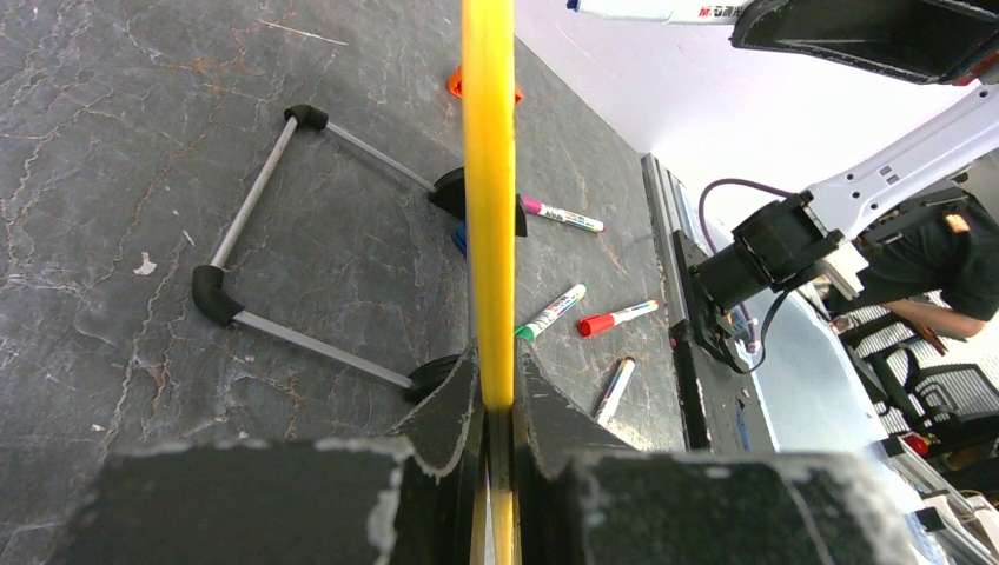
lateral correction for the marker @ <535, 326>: right
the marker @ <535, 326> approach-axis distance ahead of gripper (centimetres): 10.6
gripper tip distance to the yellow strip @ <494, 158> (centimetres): 9.6
